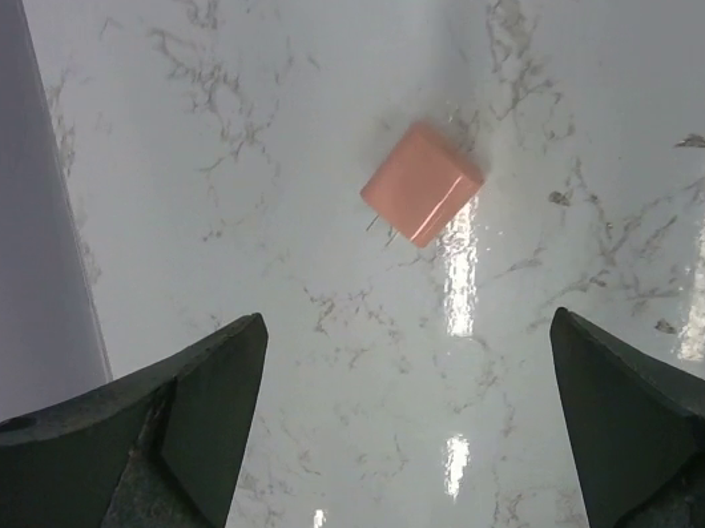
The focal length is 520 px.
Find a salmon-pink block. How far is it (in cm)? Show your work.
Location: (424, 181)
Edge pixels: (387, 220), (454, 147)
Apparent size = sqrt((454 - 387)^2 + (220 - 147)^2) = 99 px
Actual size ≈ 4.5 cm
Distance from the camera = focal length * actual size / apparent size = 520 * 4.5 / 99 = 23.6 cm
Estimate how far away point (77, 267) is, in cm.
33.7
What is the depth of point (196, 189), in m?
0.295
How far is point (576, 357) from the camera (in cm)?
12.6
